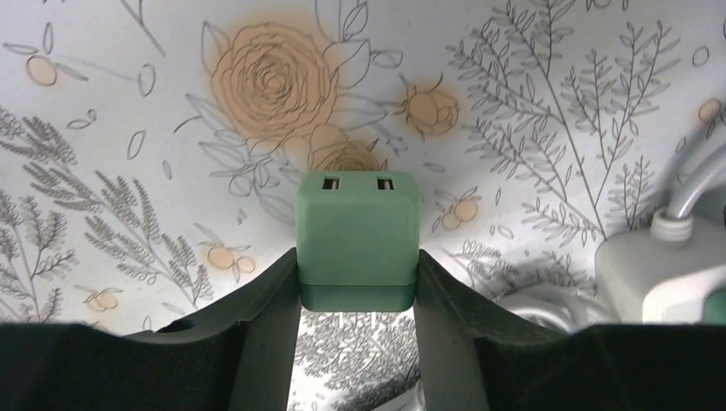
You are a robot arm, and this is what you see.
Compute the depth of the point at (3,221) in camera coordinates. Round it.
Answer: 6 in
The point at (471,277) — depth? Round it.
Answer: 7 in
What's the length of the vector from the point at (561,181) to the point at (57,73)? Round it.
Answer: 7 in
